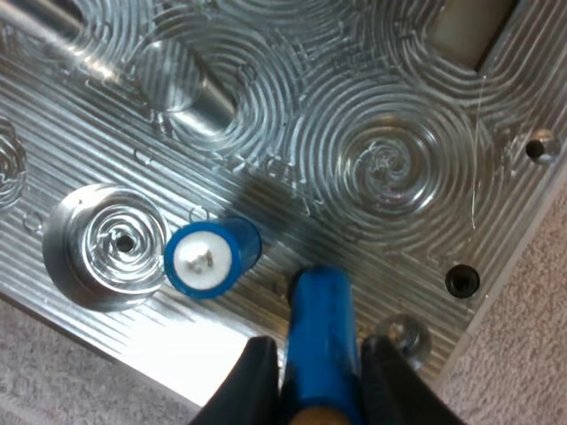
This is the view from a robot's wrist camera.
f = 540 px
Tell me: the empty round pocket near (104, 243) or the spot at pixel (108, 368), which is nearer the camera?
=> empty round pocket near (104, 243)
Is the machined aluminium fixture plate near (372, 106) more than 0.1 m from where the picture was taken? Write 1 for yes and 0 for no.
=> 1
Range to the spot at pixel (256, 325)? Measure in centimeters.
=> 17.1
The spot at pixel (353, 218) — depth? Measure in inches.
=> 6.6
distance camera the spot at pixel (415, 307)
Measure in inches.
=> 6.7
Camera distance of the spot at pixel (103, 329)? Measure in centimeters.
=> 17.4
